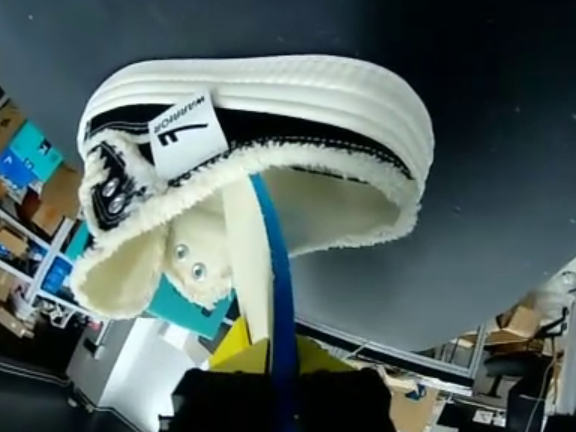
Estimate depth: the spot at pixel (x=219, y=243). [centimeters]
Looking through the camera, the spot at pixel (x=219, y=243) is about 18.3cm away.
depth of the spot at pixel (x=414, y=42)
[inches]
In camera coordinates, the spot at pixel (x=414, y=42) has a depth of 3.9in.
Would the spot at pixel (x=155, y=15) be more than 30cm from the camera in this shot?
No
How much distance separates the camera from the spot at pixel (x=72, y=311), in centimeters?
The distance from the camera to the spot at pixel (x=72, y=311) is 274.0cm.
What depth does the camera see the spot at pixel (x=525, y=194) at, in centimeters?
The spot at pixel (x=525, y=194) is at a depth of 13.1cm.
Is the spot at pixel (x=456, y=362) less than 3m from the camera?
Yes
